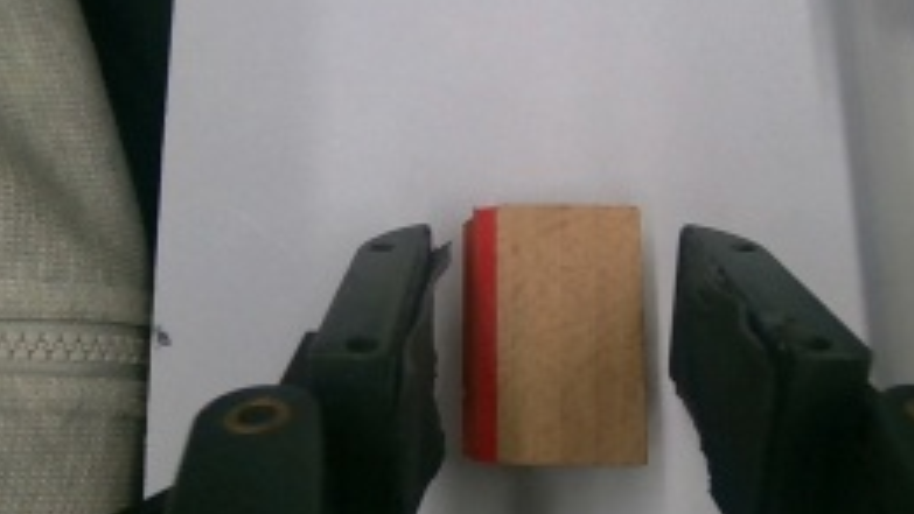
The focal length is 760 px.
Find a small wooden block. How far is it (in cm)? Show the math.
Location: (551, 281)
Edges: (555, 208), (555, 463)
Size in the image = 463 - 208 = 255 px
True size: about 3.4 cm
Depth = focal length * true size / size in the image = 760 * 3.4 / 255 = 10.1 cm
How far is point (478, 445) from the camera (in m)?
0.103
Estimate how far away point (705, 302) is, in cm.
8.7
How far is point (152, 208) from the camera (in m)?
0.200
